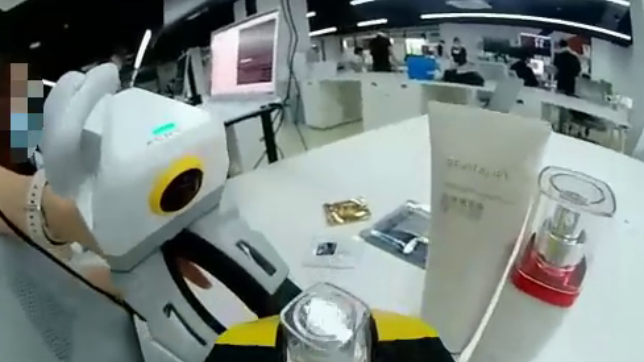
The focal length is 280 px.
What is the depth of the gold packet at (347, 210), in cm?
42.0
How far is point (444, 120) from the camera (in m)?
0.121
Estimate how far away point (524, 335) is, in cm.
9.7
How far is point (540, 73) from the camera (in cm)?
327.6
